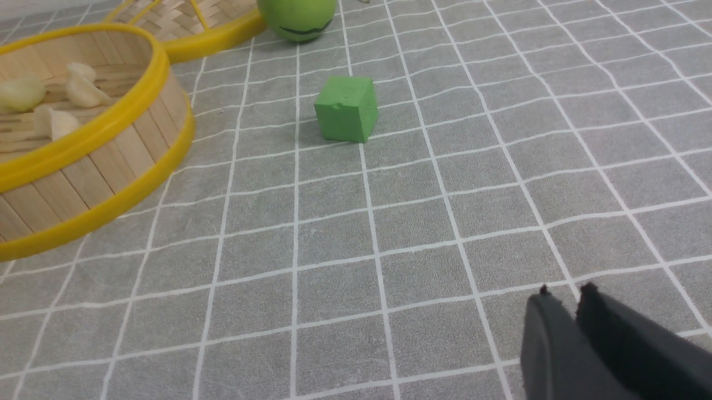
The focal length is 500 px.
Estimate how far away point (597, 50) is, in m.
0.41
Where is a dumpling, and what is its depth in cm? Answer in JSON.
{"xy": [85, 95], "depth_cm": 43.2}
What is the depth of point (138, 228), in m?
0.35
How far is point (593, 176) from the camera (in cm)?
31.2
